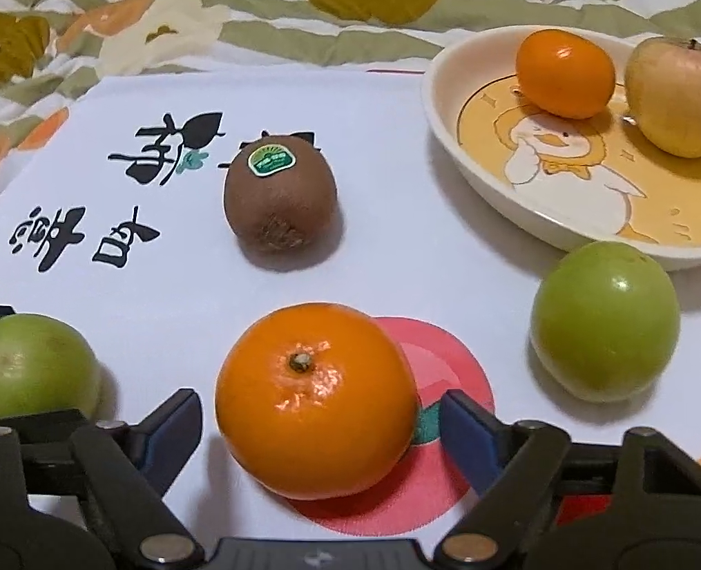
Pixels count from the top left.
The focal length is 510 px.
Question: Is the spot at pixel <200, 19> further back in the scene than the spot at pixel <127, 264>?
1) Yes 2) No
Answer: 1) Yes

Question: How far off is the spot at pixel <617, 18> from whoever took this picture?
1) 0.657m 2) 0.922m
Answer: 1) 0.657m

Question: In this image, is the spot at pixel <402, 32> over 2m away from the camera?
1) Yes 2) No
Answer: 2) No

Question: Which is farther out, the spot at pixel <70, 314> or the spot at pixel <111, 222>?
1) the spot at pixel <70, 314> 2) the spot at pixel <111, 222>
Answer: 2) the spot at pixel <111, 222>

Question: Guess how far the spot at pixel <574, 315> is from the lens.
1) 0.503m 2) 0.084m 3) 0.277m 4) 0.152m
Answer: 4) 0.152m

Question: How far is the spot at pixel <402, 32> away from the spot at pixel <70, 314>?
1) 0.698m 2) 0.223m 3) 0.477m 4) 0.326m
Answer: 1) 0.698m

